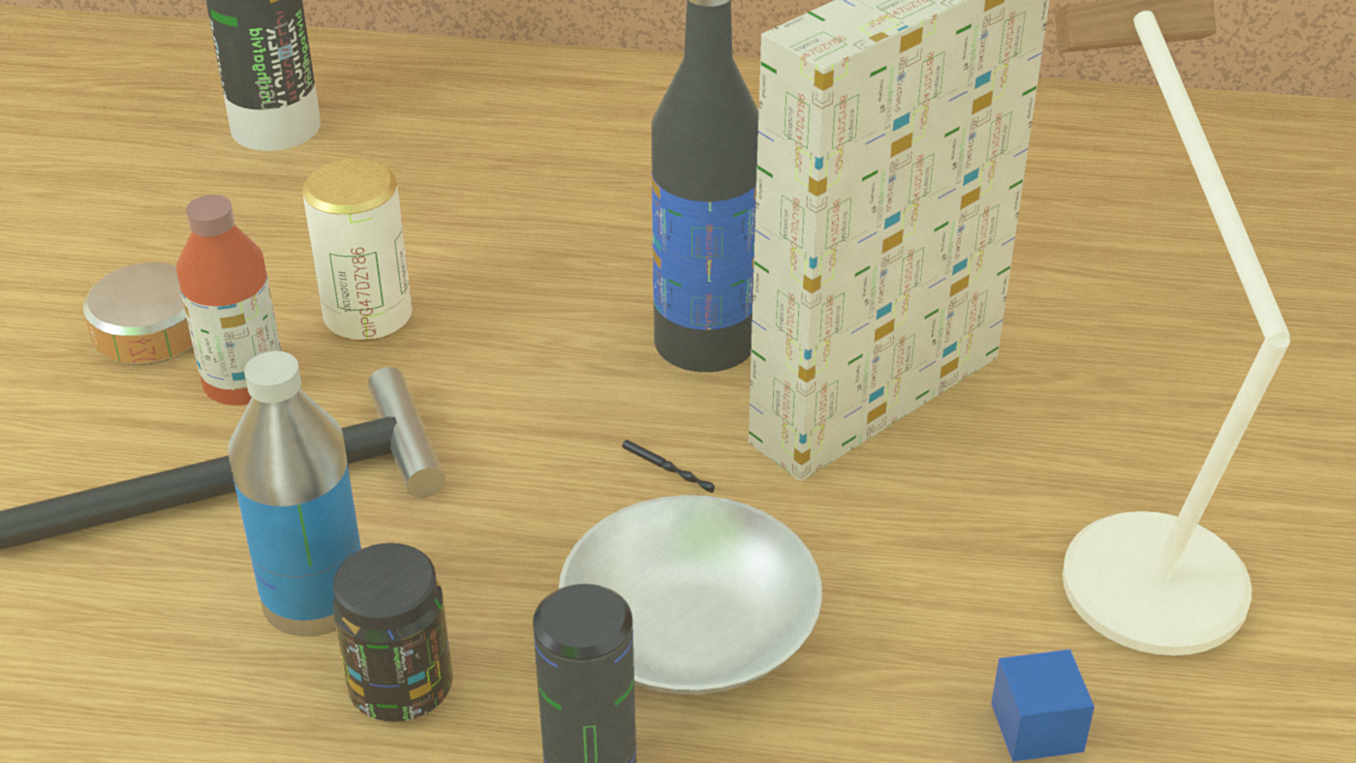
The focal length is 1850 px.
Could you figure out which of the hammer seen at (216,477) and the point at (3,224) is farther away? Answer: the point at (3,224)
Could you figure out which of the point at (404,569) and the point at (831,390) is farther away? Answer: the point at (831,390)
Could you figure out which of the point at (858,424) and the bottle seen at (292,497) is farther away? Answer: the point at (858,424)
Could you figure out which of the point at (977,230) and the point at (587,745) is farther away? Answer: the point at (977,230)
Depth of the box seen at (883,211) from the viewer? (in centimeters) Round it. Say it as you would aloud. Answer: one hundred fifteen centimetres
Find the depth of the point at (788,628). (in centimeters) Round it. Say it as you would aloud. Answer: one hundred thirteen centimetres
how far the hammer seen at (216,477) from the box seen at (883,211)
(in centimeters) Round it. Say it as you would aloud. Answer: forty-seven centimetres
